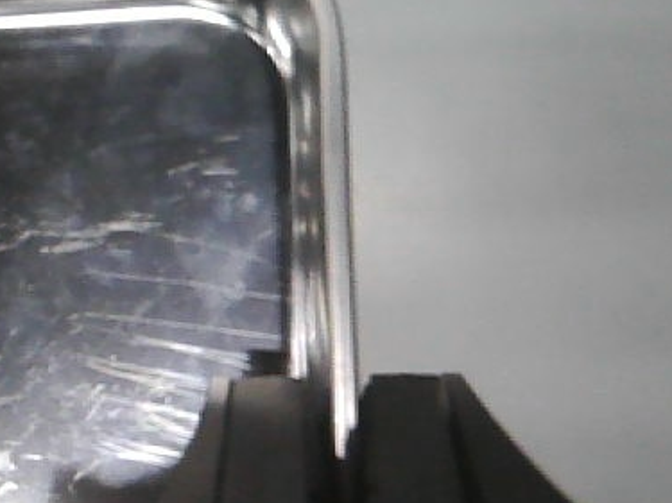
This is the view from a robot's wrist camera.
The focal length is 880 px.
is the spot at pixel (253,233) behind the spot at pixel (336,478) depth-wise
yes
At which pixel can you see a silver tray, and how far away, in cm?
(17,244), 16 centimeters
